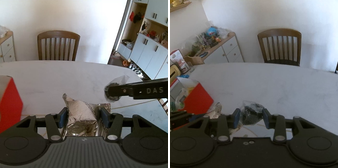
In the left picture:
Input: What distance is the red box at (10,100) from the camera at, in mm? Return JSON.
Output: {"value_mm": 164}
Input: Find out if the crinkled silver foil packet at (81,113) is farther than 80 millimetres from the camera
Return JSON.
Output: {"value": true}
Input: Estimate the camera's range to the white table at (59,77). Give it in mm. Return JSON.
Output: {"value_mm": 371}
